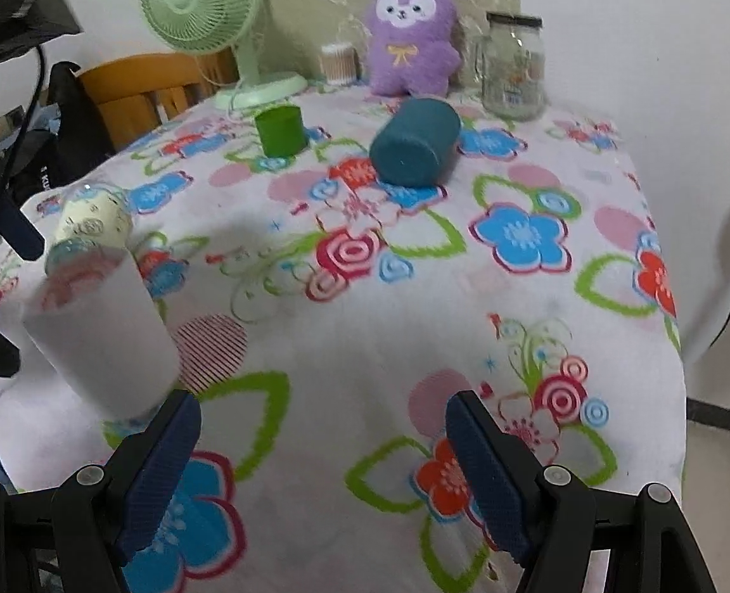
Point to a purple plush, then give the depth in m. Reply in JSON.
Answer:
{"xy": [409, 33], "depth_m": 0.453}

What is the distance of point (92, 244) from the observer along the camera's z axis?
22.7 cm

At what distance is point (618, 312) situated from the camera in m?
0.213

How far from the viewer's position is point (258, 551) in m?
0.135

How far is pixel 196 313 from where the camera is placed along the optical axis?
237 mm

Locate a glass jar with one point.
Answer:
[512, 66]

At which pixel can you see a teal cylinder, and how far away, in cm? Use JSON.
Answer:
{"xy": [414, 140], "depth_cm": 29.4}

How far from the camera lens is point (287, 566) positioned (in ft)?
0.428

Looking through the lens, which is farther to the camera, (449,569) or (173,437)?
(449,569)

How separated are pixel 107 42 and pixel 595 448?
4.066ft

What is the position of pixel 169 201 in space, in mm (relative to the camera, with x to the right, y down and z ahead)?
(-197, -97, 353)

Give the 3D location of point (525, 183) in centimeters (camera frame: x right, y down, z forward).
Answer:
(14.8, -10.2, 32.5)

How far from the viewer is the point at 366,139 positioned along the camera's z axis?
0.410 metres

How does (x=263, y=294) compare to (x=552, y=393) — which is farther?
(x=263, y=294)

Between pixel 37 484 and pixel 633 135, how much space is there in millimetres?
801

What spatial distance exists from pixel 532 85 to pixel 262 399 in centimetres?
46.4

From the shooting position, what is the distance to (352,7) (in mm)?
532

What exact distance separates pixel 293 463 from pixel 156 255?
21.8cm

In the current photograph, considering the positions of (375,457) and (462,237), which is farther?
(462,237)

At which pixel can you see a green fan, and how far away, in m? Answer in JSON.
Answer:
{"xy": [212, 14], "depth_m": 0.423}

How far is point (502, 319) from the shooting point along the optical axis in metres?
0.218

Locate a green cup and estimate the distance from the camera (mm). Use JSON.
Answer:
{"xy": [279, 128], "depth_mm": 375}
